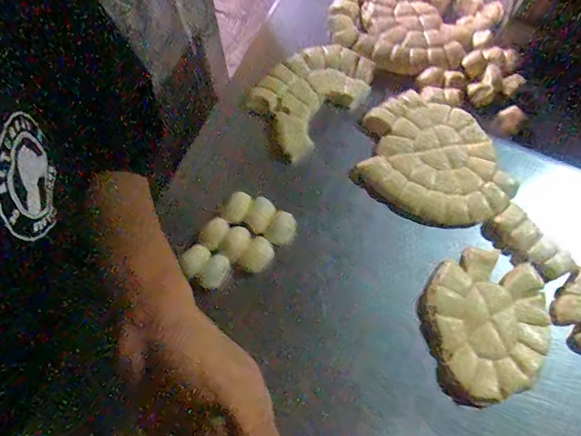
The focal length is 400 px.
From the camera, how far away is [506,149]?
611 millimetres

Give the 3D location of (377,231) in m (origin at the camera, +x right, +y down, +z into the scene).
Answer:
(0.117, 0.018, 0.540)

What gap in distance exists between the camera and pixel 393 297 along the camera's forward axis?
1.686 ft

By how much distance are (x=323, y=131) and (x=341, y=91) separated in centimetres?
6.9

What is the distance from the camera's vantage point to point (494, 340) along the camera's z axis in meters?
0.487

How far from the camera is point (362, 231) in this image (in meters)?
0.543

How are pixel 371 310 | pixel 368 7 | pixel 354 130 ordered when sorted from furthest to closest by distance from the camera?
pixel 368 7 > pixel 354 130 > pixel 371 310

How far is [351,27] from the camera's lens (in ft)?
2.133

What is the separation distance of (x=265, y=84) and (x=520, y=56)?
1.254ft

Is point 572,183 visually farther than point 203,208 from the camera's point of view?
Yes

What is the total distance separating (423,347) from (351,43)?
1.550ft

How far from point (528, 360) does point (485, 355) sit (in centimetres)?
4.9

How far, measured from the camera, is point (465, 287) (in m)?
0.514

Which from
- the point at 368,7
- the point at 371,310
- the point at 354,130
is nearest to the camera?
the point at 371,310

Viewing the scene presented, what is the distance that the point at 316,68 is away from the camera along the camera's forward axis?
61.3 cm

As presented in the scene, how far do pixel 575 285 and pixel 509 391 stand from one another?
167 mm

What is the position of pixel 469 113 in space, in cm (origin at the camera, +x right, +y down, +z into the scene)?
(26.4, -15.4, 59.1)

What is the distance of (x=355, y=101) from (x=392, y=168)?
4.71 inches

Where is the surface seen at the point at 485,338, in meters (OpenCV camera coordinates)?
(0.237, 0.147, 0.489)

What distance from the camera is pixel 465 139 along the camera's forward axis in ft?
1.894

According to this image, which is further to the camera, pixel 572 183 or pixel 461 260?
pixel 572 183

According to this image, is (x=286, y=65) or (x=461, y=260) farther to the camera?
(x=286, y=65)

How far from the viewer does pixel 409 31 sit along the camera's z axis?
64.9 centimetres
